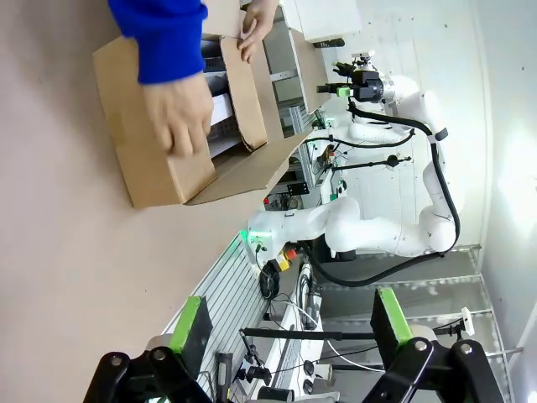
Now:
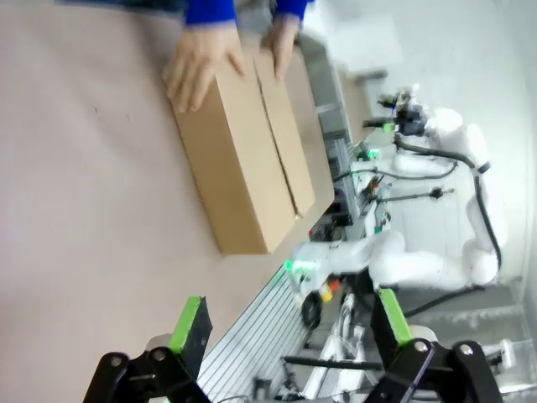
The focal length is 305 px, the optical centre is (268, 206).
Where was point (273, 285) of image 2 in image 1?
[229, 256]
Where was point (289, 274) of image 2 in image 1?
[245, 243]
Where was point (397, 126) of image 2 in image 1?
[351, 91]
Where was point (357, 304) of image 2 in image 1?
[315, 272]
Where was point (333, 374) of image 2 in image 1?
[294, 345]
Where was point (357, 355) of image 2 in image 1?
[317, 325]
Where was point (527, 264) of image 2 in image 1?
[485, 231]
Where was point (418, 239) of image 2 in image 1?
[374, 206]
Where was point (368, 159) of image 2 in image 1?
[324, 127]
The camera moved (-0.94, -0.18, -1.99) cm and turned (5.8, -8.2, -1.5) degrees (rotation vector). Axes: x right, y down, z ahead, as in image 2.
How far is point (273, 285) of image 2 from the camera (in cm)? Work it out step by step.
Match in image 1: (229, 256)
Lens distortion: small
With the camera's turn undone = (229, 256) rotated by (-5.8, 8.2, 1.5) degrees = (271, 287)
Parallax in x = 271 - 273 = -2 px, too small to triangulate
Depth ≈ 95.9 cm
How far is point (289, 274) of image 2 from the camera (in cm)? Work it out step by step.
Match in image 1: (245, 243)
Lens distortion: small
With the camera's turn undone = (245, 243) rotated by (-5.8, 8.2, 1.5) degrees = (287, 275)
Parallax in x = 287 - 289 = -2 px, too small to triangulate
Depth ≈ 104.6 cm
